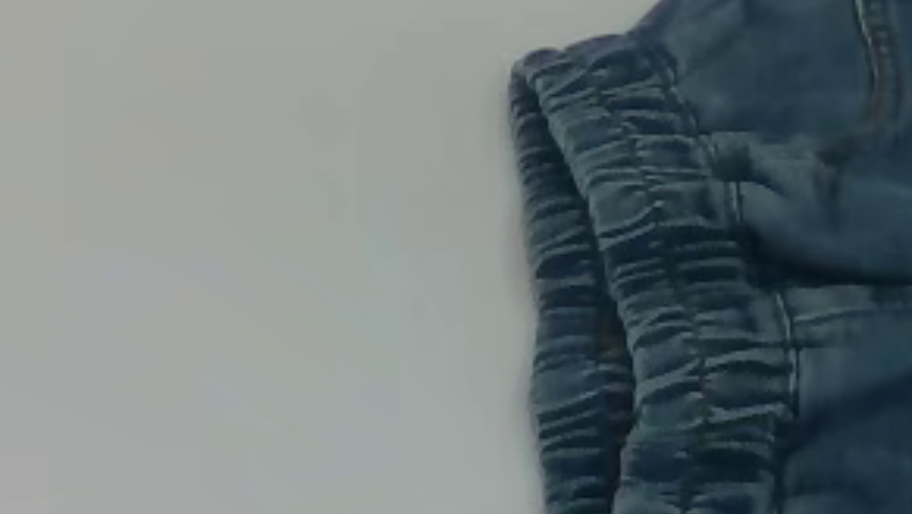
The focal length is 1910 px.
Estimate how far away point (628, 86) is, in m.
0.590
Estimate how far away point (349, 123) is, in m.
0.593
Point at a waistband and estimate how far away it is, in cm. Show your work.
Location: (662, 437)
Opposite edges: (533, 412), (795, 394)
Size in the image = sqrt((795 - 533)^2 + (412 - 394)^2) = 263 px
Physical size ≈ 7.1 cm
Distance = focal length * physical size / size in the image = 1910 * 7.1 / 263 = 51.6 cm
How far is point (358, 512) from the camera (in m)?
0.507
